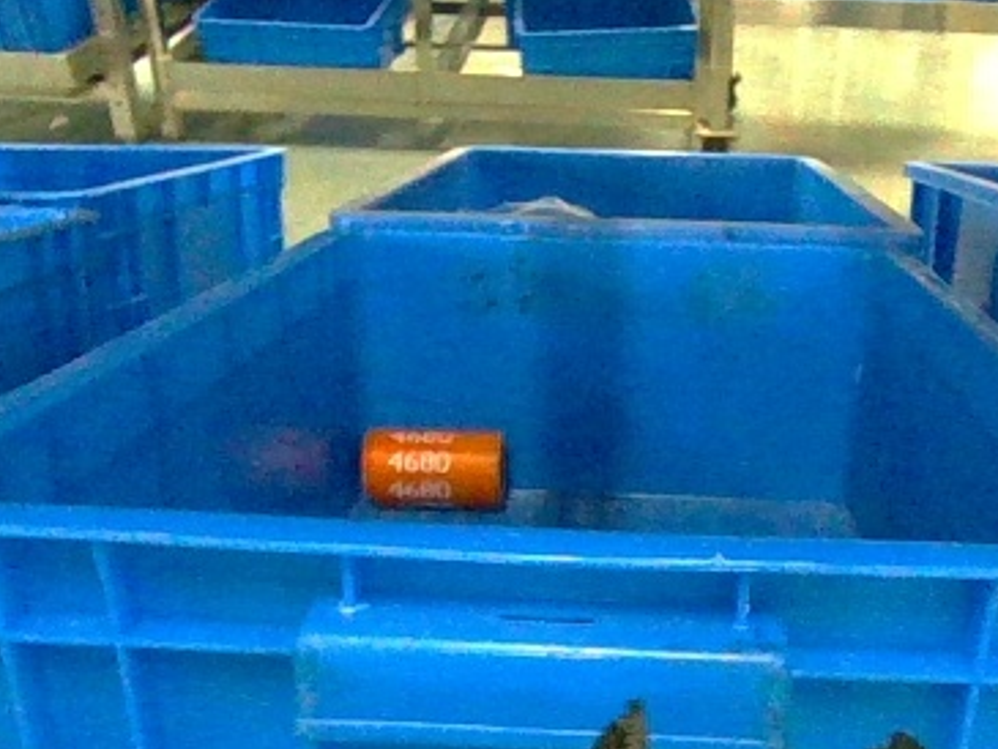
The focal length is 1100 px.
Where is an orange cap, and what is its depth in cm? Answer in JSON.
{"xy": [416, 471], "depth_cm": 58.6}
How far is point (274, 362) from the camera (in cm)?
48.7
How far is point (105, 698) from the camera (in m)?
0.246
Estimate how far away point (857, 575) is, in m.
0.228
